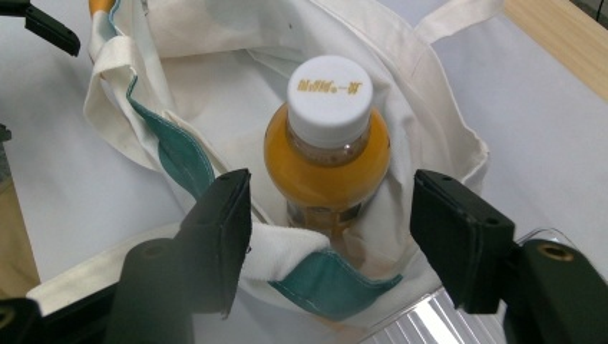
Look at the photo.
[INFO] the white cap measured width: 2.8 cm
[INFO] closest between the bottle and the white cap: the white cap
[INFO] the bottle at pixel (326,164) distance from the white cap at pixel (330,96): 3.1 cm
